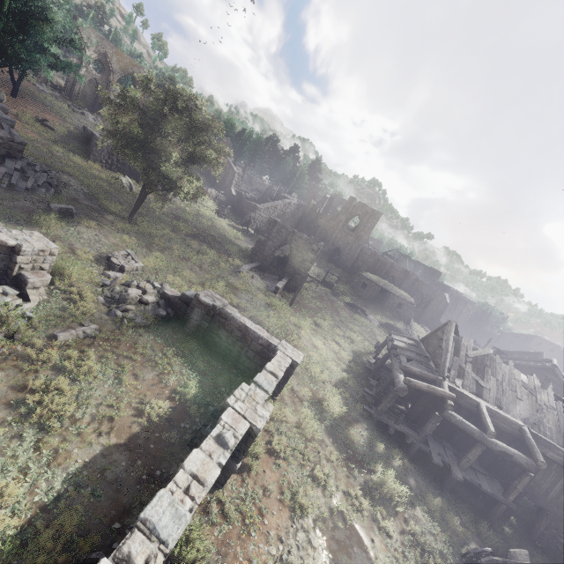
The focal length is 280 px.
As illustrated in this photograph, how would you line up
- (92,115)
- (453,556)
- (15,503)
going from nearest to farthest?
(15,503) < (453,556) < (92,115)

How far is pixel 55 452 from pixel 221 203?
129ft

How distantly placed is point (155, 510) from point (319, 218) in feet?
150

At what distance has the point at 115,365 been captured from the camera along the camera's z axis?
9.89 meters

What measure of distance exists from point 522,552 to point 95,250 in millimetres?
23822

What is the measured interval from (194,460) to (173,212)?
25.3 metres

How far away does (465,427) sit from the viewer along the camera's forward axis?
47.6ft

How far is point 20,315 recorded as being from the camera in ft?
28.7

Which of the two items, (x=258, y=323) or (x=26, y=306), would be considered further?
(x=258, y=323)

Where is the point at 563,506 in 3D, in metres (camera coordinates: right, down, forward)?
(15.12, 12.05, 15.15)

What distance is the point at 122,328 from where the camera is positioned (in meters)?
11.5

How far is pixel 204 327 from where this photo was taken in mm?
13805

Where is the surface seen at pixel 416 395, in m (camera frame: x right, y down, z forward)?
(9.11, 7.68, 19.12)

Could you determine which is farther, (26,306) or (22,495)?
(26,306)

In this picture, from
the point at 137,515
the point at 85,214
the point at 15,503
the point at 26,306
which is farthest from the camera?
the point at 85,214

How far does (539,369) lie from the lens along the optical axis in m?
27.7

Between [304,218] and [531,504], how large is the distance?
40.5 m

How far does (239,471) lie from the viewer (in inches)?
369

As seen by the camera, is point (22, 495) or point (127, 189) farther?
point (127, 189)

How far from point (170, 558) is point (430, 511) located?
1122 centimetres

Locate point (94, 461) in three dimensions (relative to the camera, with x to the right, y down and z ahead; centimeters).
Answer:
(-486, 466, 732)

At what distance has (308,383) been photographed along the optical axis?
51.2 feet

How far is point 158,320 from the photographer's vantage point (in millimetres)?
13398
